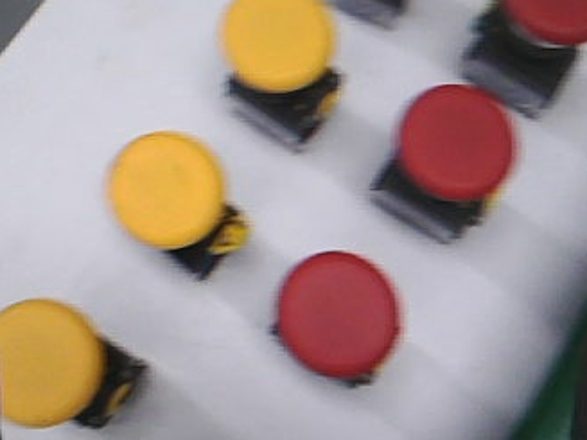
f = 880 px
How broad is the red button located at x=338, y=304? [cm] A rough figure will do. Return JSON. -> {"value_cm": 4}
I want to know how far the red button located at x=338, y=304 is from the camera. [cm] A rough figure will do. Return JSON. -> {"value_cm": 27}
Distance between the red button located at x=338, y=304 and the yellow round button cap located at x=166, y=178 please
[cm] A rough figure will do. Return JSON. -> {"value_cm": 7}
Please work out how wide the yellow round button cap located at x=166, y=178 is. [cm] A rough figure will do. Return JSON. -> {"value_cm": 4}
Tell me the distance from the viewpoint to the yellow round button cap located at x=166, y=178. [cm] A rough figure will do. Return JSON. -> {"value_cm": 28}
